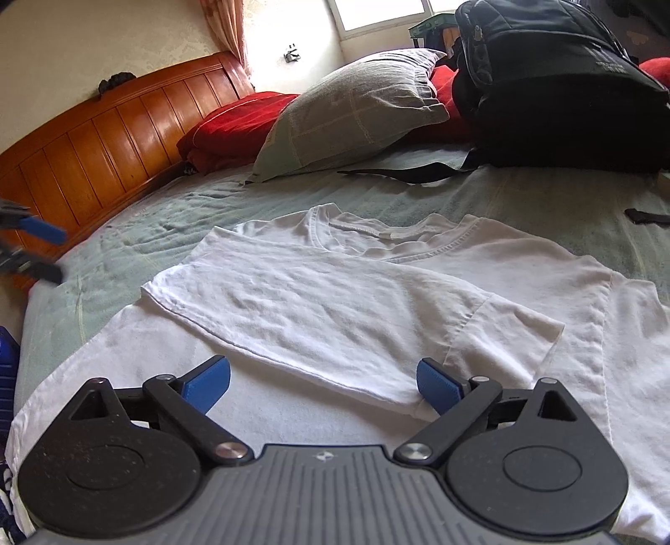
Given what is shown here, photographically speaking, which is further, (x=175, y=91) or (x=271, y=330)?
(x=175, y=91)

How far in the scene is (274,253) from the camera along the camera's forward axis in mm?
323

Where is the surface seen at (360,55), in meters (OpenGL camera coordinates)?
(0.294, 1.885, -2.013)

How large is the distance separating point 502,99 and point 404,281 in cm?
26.6

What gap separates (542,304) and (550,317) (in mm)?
12

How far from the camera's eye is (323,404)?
6.22 inches

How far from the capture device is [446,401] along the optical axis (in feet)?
0.349

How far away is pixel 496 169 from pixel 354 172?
22.9 cm

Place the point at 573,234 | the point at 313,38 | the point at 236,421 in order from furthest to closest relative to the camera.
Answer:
the point at 313,38 > the point at 573,234 > the point at 236,421

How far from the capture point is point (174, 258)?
428 mm

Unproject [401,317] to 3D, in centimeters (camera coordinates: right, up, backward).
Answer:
(4.8, -1.8, -19.0)

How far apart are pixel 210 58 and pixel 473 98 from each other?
1556mm

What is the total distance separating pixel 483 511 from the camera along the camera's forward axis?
0.036 metres

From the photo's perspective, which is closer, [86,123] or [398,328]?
[398,328]

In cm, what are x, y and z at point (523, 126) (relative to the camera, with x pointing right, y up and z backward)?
(24.5, 19.9, -28.8)

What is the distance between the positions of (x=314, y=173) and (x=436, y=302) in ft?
1.497

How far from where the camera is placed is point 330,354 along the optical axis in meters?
0.182

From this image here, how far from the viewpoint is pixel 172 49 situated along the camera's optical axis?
3.608 ft

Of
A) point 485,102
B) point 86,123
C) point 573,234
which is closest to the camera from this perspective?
point 573,234

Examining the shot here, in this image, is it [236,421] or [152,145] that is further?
[152,145]

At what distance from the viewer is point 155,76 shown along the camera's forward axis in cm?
106.1

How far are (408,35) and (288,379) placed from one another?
250.1 cm

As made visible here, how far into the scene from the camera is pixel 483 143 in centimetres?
35.5
